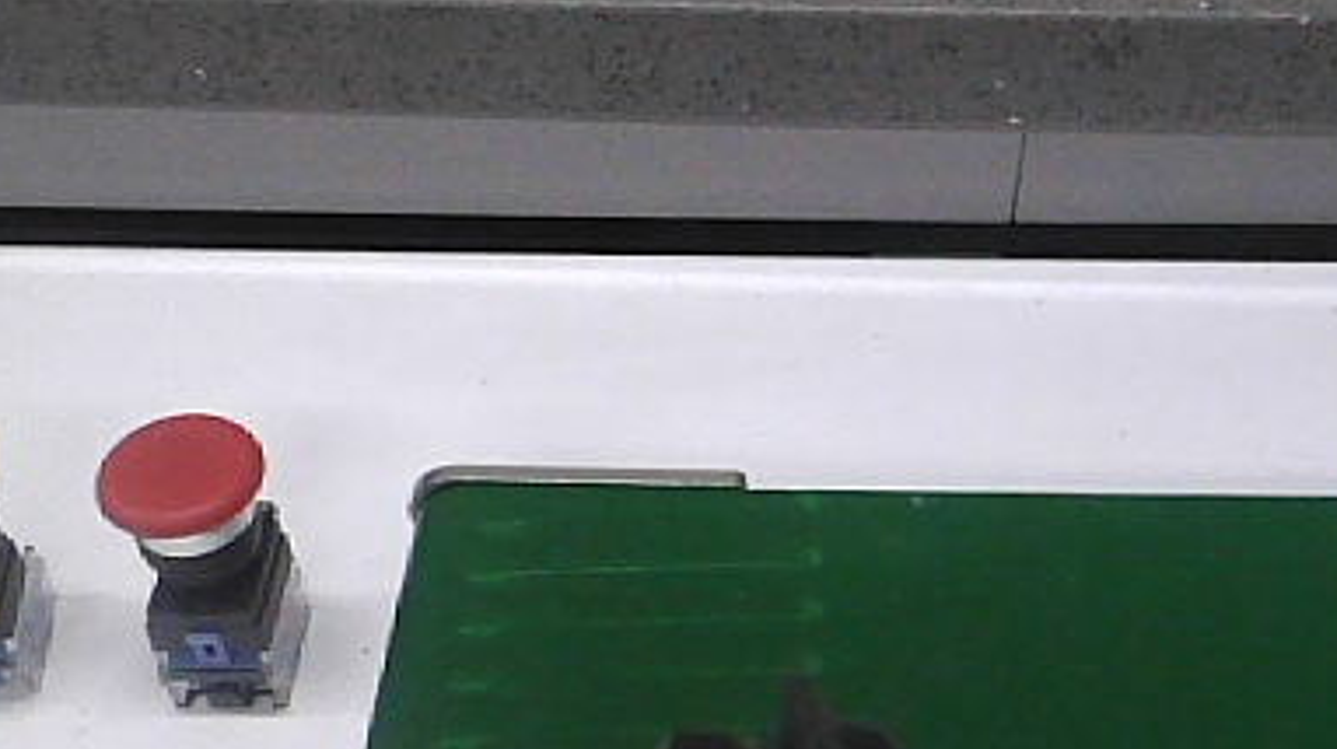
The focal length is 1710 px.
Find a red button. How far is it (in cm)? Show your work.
Pixel: (180, 474)
Edge pixels: (99, 476), (260, 476)
Size in pixels = 260 - 99 = 161 px
True size ≈ 3.7 cm
Depth = focal length × true size / size in pixels = 1710 × 3.7 / 161 = 39.3 cm
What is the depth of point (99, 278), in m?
0.566
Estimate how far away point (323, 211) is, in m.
0.575
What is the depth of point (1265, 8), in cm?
50.8
